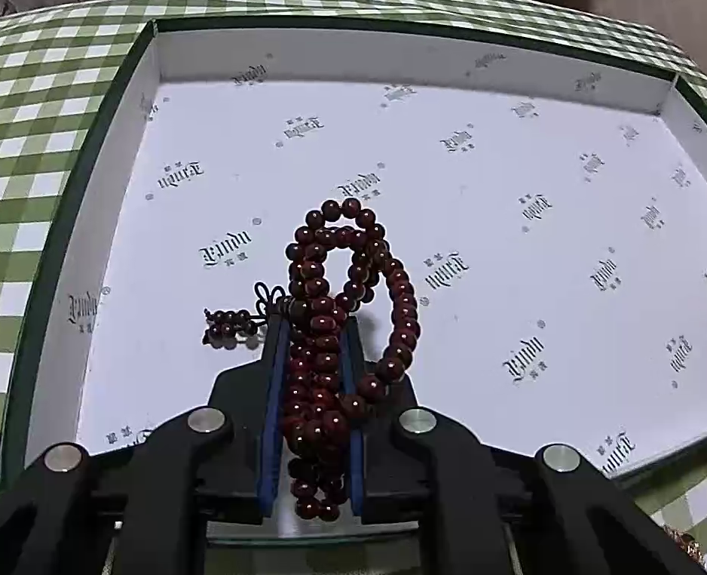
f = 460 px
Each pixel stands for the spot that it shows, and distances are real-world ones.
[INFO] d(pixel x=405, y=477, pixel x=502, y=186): 15.5 centimeters
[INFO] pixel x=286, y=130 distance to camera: 19.5 centimeters
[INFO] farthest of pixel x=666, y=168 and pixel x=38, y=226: pixel x=666, y=168
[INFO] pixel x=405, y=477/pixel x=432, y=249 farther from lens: pixel x=432, y=249
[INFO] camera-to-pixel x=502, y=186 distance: 19.4 centimeters
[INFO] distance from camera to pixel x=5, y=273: 13.8 centimeters
